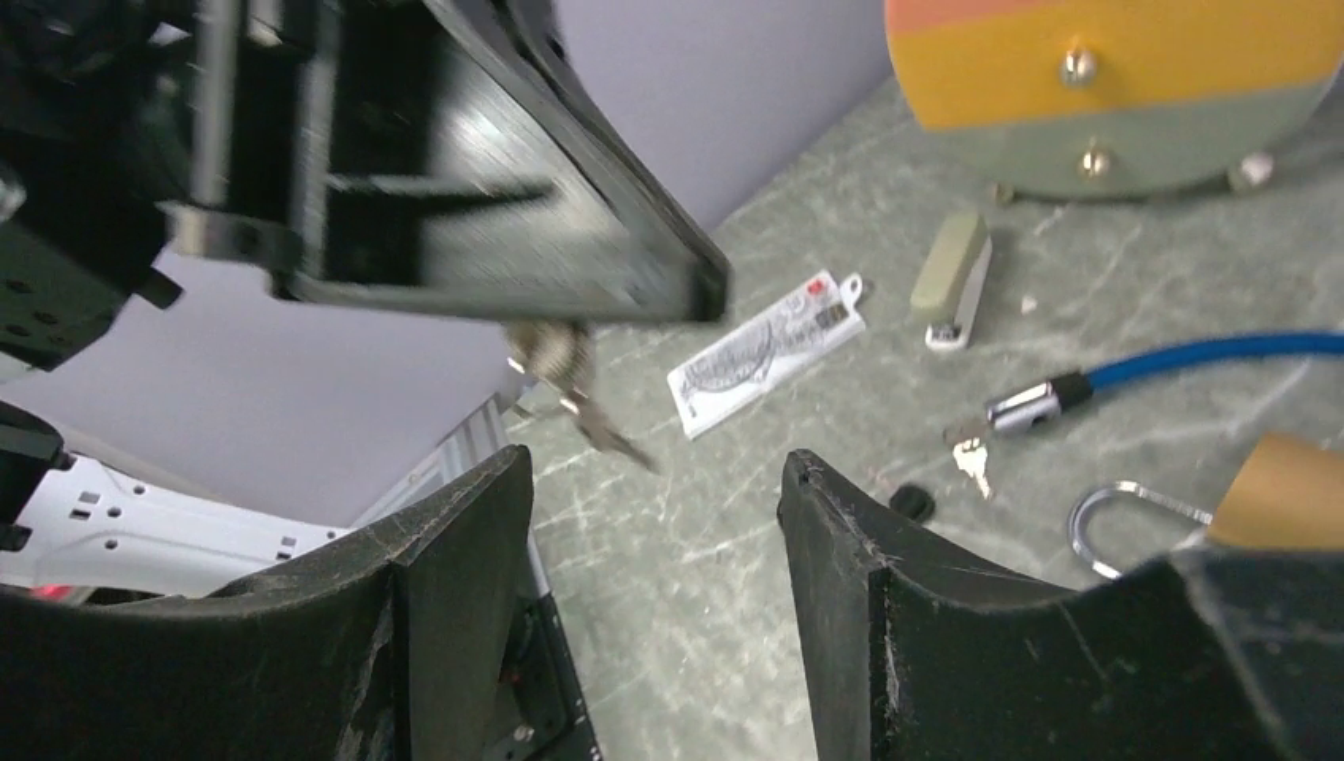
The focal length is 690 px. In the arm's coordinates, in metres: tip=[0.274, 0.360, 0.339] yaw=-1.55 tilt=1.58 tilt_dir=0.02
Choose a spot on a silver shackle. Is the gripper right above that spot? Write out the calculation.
Silver shackle: pixel (1118, 523)
Spot straight below the gripper: (995, 755)
Offset right in the image ≈ 0.097 m
Offset up in the image ≈ 0.106 m
Image right, in the arm's axes = (cos(yaw), sin(yaw)) = (cos(-1.55), sin(-1.55)) = (0.021, -1.000)
Image up, in the arm's axes = (-sin(yaw), cos(yaw)) = (1.000, 0.021)
Move = offset right × image right + offset up × image up = 0.097 × (0.021, -1.000) + 0.106 × (1.000, 0.021) = (0.108, -0.095) m
New position = tip + move = (0.274, 0.360) + (0.108, -0.095) = (0.382, 0.265) m
Length of the move = √(0.108² + (-0.095)²) = 0.144 m
Lined up (within 0.02 m)? 0.144 ≥ 0.02, so no
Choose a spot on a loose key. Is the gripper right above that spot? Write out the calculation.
Loose key: pixel (970, 460)
Spot straight below the gripper: (995, 755)
Offset right in the image ≈ 0.032 m (measured parallel to the ground, though from here the point appears left of the landing spot)
Offset up in the image ≈ 0.169 m
Image right, in the arm's axes = (cos(yaw), sin(yaw)) = (cos(-1.55), sin(-1.55)) = (0.021, -1.000)
Image up, in the arm's axes = (-sin(yaw), cos(yaw)) = (1.000, 0.021)
Move = offset right × image right + offset up × image up = 0.032 × (0.021, -1.000) + 0.169 × (1.000, 0.021) = (0.170, -0.028) m
New position = tip + move = (0.274, 0.360) + (0.170, -0.028) = (0.444, 0.332) m
Length of the move = √(0.170² + (-0.028)²) = 0.172 m
Lined up (within 0.02 m)? 0.172 ≥ 0.02, so no
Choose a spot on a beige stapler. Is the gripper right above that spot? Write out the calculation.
Beige stapler: pixel (951, 278)
Spot straight below the gripper: (995, 755)
Offset right in the image ≈ 0.061 m (measured parallel to the ground, though from here the point appears left of the landing spot)
Offset up in the image ≈ 0.278 m
Image right, in the arm's axes = (cos(yaw), sin(yaw)) = (cos(-1.55), sin(-1.55)) = (0.021, -1.000)
Image up, in the arm's axes = (-sin(yaw), cos(yaw)) = (1.000, 0.021)
Move = offset right × image right + offset up × image up = 0.061 × (0.021, -1.000) + 0.278 × (1.000, 0.021) = (0.279, -0.055) m
New position = tip + move = (0.274, 0.360) + (0.279, -0.055) = (0.553, 0.305) m
Length of the move = √(0.279² + (-0.055)²) = 0.284 m
Lined up (within 0.02 m)? 0.284 ≥ 0.02, so no
